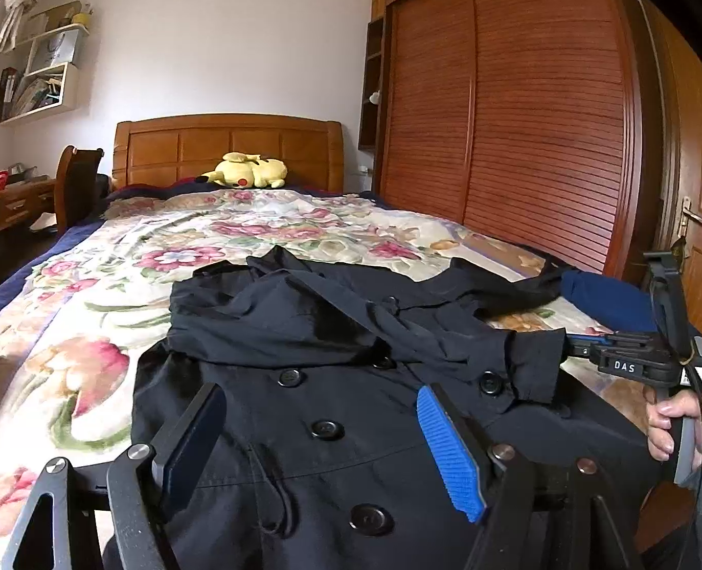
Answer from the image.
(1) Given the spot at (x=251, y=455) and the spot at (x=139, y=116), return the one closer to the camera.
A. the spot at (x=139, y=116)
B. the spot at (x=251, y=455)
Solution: B
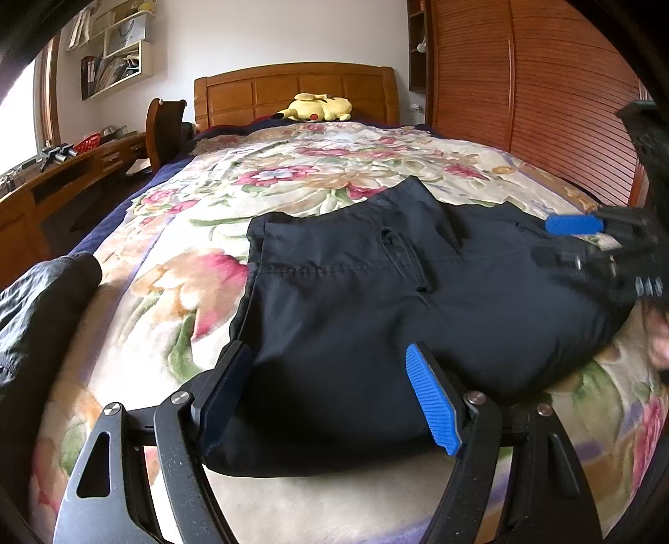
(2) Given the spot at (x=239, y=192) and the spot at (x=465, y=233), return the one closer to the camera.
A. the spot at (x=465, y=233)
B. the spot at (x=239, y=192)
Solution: A
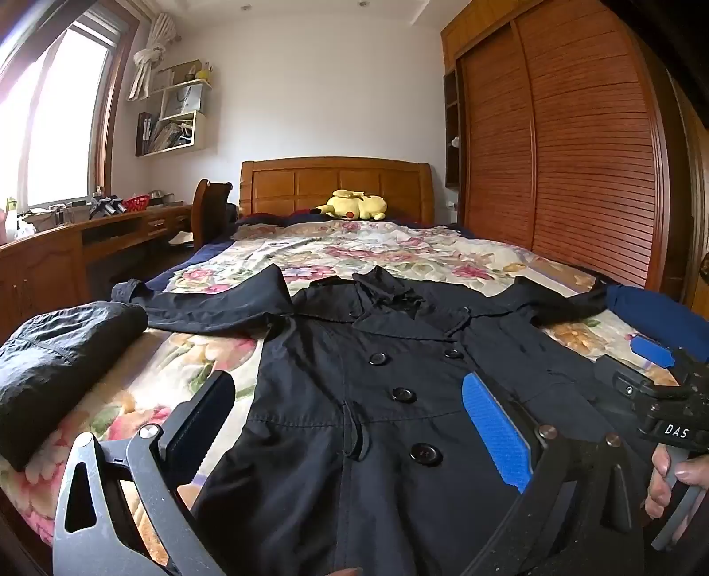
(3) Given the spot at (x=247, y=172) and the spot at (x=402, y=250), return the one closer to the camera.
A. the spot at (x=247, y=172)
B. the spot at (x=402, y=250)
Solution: B
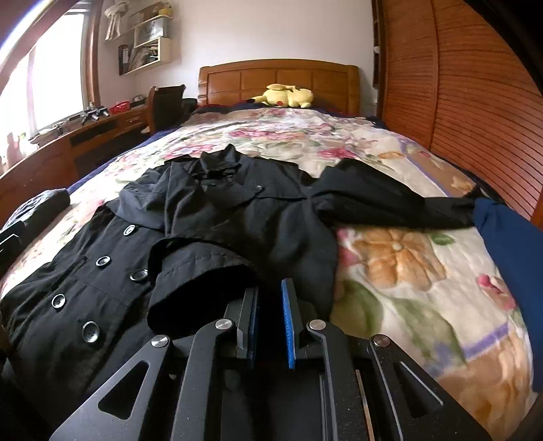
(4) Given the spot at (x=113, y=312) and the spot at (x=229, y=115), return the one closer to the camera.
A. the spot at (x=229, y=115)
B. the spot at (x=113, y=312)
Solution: B
